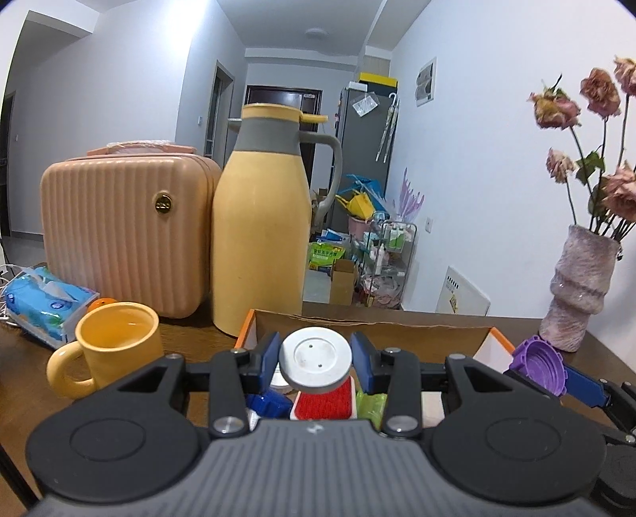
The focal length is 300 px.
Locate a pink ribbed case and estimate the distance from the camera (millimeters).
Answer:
(123, 235), 346 millimeters

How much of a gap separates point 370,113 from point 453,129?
1396 mm

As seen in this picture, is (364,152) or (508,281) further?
(364,152)

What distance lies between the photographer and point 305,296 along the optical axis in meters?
2.366

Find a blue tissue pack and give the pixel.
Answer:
[48,302]

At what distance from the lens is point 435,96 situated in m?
1.675

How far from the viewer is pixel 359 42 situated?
10.078ft

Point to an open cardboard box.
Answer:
(370,330)

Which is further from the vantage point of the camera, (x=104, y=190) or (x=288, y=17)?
(x=288, y=17)

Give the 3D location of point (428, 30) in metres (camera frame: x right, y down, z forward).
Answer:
(0.899, -1.895, 1.710)

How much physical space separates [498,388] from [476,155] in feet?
4.856

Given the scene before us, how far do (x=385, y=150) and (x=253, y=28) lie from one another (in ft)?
7.994

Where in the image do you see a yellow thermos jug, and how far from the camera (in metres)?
[260, 223], 0.358 metres

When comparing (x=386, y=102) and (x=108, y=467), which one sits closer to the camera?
(x=108, y=467)

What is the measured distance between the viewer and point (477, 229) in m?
1.216

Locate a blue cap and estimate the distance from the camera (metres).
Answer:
(268, 404), 0.246 metres

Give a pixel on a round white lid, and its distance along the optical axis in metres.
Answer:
[316,360], 0.137 metres

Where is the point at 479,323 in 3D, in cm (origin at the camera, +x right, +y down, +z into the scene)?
(32.2, 11.5, 52.0)

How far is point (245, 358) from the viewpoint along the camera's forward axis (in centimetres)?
10.2

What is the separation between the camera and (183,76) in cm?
203.1

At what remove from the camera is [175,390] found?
75 mm

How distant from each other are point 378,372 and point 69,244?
1.564 feet

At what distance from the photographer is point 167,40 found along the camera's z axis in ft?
6.152
